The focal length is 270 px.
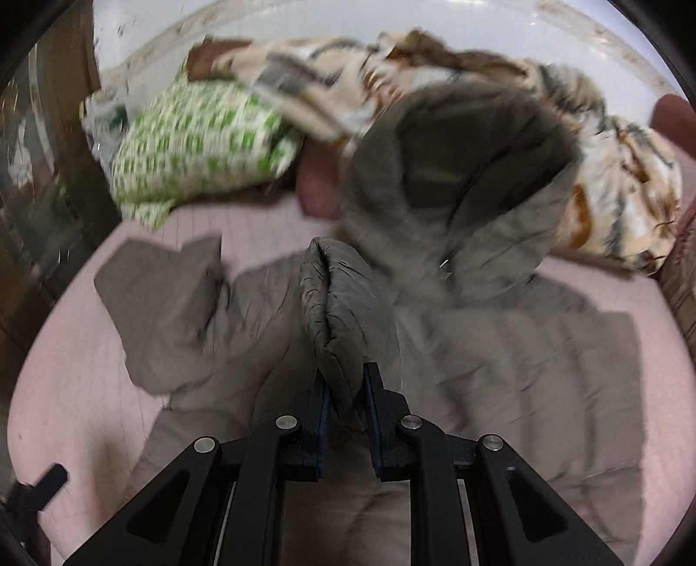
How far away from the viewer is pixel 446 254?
0.319m

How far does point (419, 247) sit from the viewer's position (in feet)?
1.057

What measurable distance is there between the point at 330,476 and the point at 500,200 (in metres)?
0.336

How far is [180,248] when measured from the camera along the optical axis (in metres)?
0.407

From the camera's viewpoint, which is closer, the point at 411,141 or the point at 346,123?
the point at 411,141

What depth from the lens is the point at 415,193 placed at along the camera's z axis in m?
0.300

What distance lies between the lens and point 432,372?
215mm

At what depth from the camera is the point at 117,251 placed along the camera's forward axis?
384 mm

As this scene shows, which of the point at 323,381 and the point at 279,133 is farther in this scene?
the point at 279,133

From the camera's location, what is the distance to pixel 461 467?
2.44 inches

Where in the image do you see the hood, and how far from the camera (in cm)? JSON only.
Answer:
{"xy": [470, 174], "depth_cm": 26.1}

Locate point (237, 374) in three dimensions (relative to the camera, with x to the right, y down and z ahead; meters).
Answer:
(-0.099, 0.069, 0.229)

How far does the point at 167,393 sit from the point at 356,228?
10.83 inches

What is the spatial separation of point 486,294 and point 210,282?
30.9 centimetres

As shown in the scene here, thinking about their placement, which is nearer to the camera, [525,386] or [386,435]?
[386,435]

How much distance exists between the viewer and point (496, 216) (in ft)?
0.896

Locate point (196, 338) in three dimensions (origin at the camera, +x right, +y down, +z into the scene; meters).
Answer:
(-0.147, 0.039, 0.236)

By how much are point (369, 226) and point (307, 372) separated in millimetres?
182
